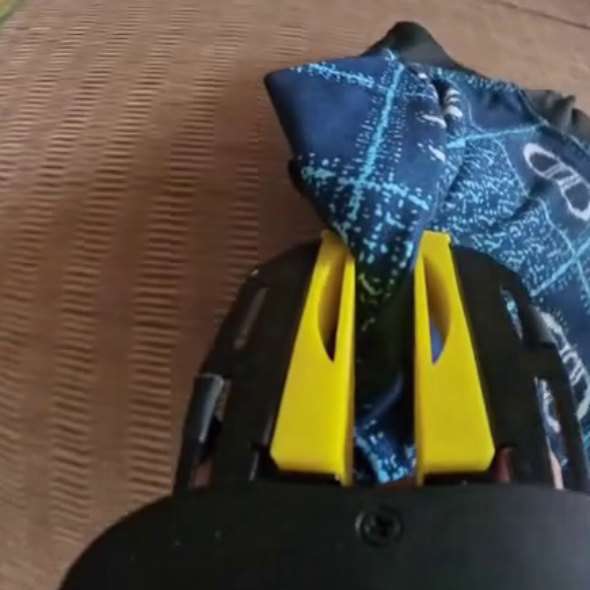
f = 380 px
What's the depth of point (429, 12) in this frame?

It's 409 mm away.

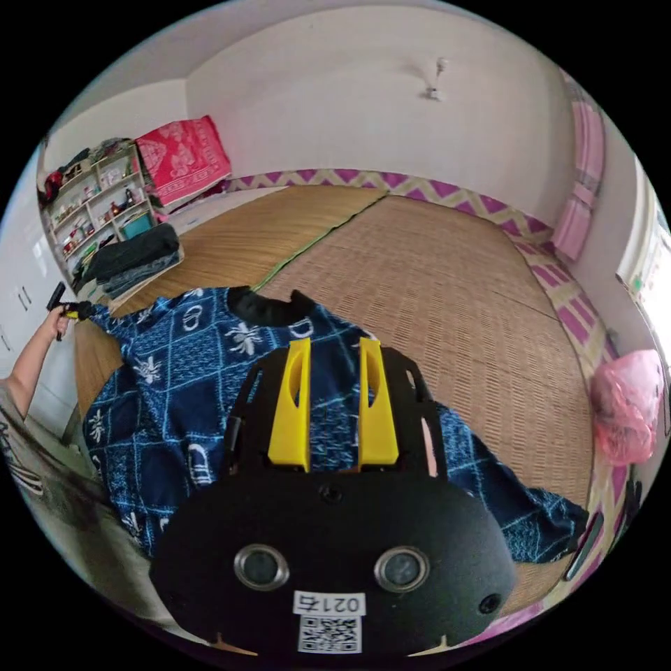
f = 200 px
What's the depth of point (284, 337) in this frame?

It's 387 mm away.

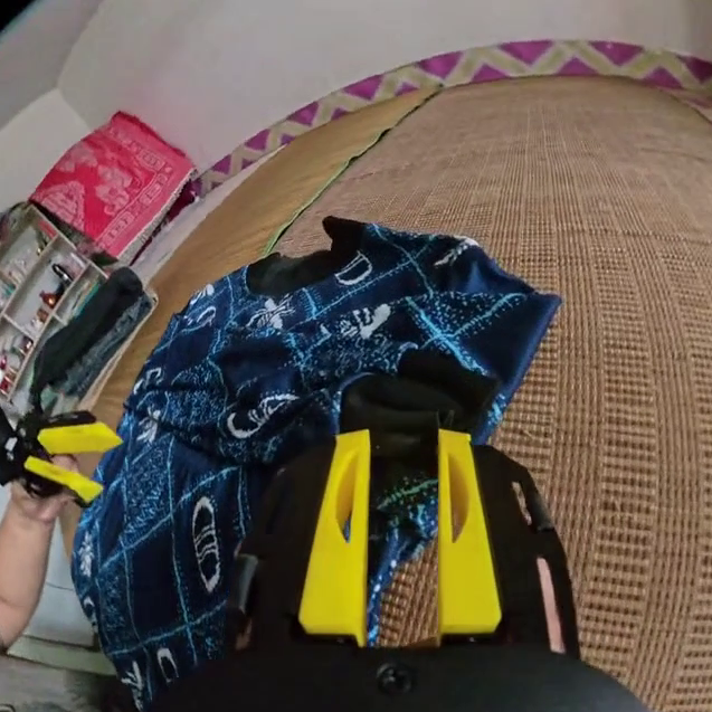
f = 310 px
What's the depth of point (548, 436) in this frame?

It's 187 mm away.

